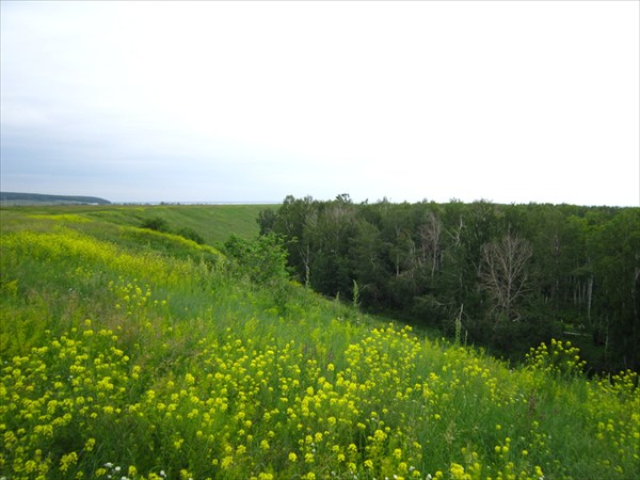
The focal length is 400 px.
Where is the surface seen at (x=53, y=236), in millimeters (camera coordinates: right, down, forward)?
(-7192, -101, 10883)

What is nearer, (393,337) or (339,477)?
(339,477)

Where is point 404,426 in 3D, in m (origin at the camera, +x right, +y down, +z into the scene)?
(0.76, 1.66, 3.60)

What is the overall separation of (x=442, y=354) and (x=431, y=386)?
1654 mm

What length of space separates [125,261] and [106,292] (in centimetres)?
342

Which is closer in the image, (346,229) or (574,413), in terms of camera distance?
(574,413)

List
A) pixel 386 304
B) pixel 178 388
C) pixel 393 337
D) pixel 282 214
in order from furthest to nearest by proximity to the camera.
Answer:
pixel 282 214 → pixel 386 304 → pixel 393 337 → pixel 178 388

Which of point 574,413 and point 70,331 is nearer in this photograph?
point 70,331

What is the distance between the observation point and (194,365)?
13.2 ft

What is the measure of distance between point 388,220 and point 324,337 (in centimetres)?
4423

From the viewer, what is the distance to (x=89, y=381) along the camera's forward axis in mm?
2963

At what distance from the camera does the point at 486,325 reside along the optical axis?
103 ft

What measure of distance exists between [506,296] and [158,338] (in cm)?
3284

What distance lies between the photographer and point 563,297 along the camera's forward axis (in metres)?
42.1

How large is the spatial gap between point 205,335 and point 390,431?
246 cm

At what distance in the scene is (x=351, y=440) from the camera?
3361 millimetres

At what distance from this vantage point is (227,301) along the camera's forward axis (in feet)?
24.1

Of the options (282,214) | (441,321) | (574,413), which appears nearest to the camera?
(574,413)

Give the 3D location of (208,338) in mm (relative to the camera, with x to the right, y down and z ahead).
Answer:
(-1321, 1170, 4773)

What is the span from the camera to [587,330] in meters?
33.2

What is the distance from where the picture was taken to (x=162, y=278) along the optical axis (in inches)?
312

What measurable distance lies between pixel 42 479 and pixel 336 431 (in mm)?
2094

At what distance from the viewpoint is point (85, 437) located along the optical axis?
275 centimetres
